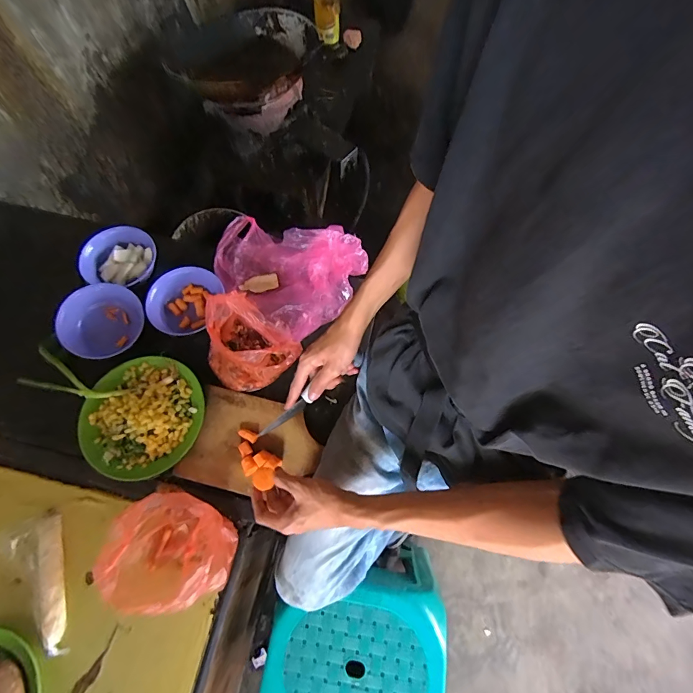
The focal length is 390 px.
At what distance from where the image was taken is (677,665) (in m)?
1.269

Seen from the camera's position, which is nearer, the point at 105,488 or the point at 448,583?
the point at 105,488

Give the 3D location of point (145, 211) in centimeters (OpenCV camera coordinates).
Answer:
(-68.6, -46.1, 132.4)

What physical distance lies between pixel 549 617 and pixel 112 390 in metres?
1.462

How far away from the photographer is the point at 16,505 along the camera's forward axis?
27.18 inches

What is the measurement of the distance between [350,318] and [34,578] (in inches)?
26.53

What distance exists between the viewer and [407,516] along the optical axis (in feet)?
1.424

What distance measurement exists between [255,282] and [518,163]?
0.631 m

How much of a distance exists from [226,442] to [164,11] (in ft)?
4.147

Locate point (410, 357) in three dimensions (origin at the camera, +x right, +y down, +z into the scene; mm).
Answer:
(80, 14, 485)

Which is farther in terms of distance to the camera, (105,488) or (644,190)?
(105,488)

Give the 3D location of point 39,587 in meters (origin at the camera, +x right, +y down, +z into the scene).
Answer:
(-0.485, 0.381, 0.614)

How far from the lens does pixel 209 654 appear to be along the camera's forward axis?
627 mm

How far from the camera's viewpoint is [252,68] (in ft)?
3.310

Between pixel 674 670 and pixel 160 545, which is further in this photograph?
pixel 674 670

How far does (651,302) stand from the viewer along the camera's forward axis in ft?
0.684

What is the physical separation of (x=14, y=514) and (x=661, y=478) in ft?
3.030

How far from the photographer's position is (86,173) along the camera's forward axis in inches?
42.18

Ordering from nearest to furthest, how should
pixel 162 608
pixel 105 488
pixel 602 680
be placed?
pixel 162 608 → pixel 105 488 → pixel 602 680

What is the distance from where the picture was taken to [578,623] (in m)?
1.235

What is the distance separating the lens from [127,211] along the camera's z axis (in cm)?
126.2

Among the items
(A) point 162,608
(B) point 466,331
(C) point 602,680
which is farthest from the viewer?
(C) point 602,680

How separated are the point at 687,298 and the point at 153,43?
1498 millimetres
